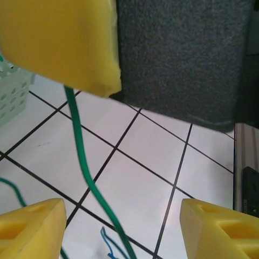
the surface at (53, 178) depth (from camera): 24 cm
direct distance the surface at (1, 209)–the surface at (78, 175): 9 cm
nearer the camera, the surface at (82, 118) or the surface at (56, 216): The surface at (56, 216)
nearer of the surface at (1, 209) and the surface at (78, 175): The surface at (1, 209)
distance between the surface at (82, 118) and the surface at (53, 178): 11 cm
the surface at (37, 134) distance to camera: 27 cm
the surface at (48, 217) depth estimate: 7 cm
